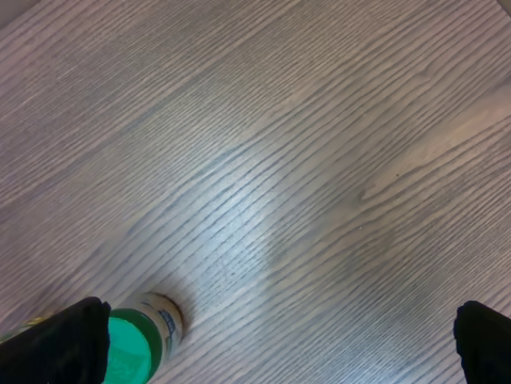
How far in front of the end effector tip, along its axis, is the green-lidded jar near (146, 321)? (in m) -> ~0.135 m
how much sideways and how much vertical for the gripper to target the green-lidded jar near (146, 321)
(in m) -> 0.117 m left, 0.139 m down
